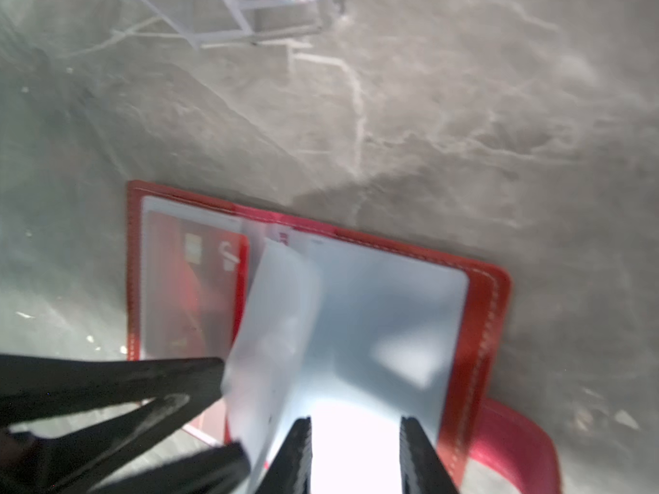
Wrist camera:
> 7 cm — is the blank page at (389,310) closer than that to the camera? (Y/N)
N
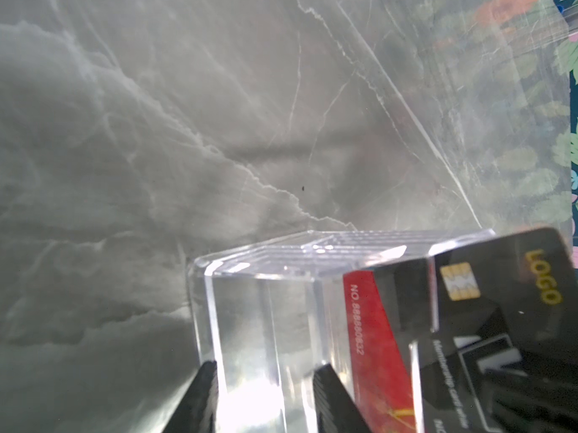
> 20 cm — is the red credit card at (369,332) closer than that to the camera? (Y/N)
Y
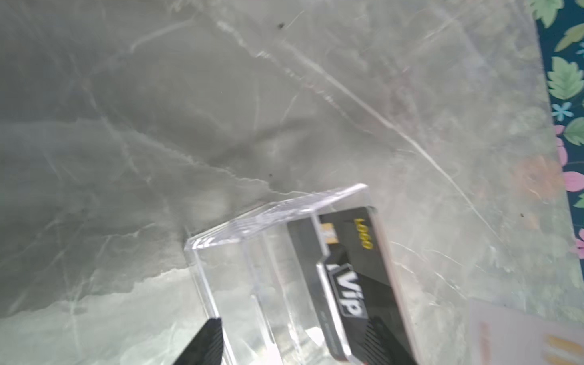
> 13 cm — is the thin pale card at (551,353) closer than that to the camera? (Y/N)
Y
